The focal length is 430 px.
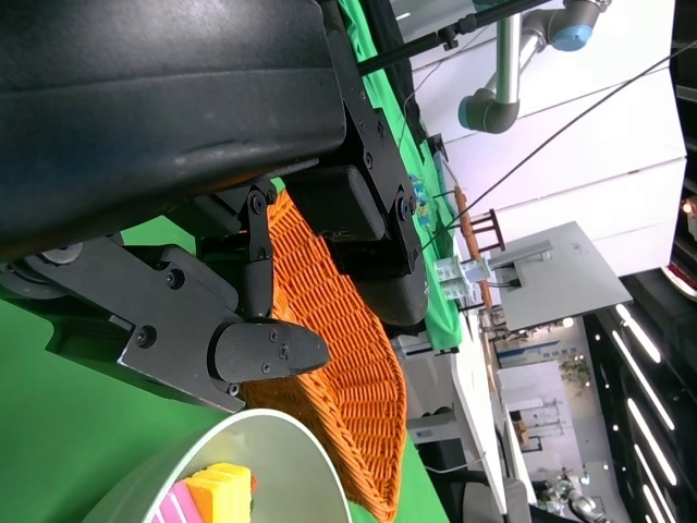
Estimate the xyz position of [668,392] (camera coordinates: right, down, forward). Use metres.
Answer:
(3.342, 1.390, 4.514)

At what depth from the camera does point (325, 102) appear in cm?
9.1

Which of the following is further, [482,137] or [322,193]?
[482,137]

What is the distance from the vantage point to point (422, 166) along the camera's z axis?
117.9 centimetres

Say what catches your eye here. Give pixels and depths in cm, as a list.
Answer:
- basket (349,360): 51.2 cm

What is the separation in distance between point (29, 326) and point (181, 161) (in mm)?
228

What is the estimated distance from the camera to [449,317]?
41.01 inches

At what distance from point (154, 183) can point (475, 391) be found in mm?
1447

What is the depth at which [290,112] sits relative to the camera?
0.081m

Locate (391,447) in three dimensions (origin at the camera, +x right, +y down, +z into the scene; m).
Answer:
(0.038, 0.195, 0.452)

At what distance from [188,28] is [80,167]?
0.026 m

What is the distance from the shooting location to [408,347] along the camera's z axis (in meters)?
1.087

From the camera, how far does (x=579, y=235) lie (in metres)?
1.509

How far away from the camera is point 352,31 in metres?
0.781

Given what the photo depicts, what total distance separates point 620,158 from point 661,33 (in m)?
0.479

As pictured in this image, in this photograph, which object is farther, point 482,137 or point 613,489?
point 613,489

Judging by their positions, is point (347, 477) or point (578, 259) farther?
point (578, 259)

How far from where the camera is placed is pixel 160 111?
0.059 m
